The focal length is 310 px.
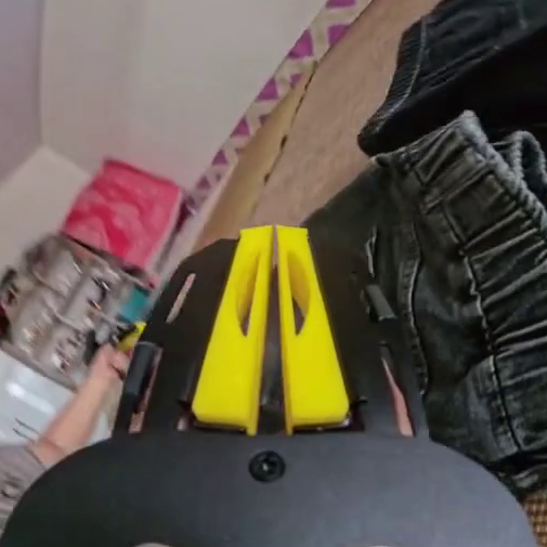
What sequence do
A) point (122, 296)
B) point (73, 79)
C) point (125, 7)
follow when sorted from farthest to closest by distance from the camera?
point (122, 296) → point (73, 79) → point (125, 7)

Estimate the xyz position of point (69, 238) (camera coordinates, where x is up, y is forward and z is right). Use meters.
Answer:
(0.280, 2.593, -1.962)

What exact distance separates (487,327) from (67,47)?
2.99 m

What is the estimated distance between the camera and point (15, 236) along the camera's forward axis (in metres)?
2.50

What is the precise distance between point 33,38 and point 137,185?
169.9 cm

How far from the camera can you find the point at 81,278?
8.845 feet

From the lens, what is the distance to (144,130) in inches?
93.13

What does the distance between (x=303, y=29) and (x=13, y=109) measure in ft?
8.81

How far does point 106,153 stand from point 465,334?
3.37 meters

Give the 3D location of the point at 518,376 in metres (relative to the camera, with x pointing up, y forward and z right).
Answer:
(-0.056, 0.122, 0.121)

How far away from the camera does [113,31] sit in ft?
5.19

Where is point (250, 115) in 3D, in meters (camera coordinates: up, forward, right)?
(1.121, 2.012, -0.167)

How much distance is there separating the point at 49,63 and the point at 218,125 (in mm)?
1735

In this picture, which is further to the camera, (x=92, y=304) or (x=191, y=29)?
(x=92, y=304)

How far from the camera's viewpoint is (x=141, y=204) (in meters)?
2.77

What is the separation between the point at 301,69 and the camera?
5.297 feet

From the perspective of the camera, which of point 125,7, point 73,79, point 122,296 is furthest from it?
point 122,296

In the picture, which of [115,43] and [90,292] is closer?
[115,43]

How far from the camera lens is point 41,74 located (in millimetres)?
1978

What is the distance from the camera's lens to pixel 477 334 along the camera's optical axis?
0.511 ft

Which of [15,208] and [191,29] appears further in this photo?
[15,208]

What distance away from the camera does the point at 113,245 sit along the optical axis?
2.62 metres

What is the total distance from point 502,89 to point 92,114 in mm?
3121
